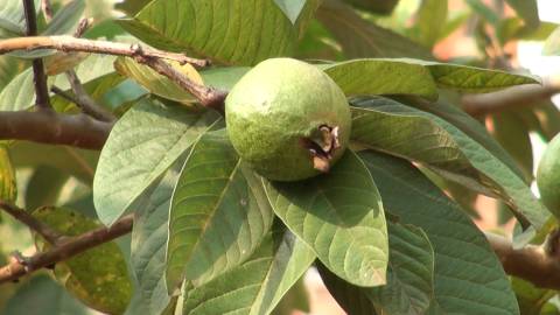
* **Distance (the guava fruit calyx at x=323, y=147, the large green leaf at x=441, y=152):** 3.7 inches
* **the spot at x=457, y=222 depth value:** 35.3 inches
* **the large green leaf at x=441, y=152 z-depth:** 33.9 inches
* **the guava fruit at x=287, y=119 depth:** 31.4 inches
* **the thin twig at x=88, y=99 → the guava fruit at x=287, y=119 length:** 11.7 inches
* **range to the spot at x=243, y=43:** 36.2 inches
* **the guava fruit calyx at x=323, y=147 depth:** 31.1 inches
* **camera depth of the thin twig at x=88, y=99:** 42.0 inches
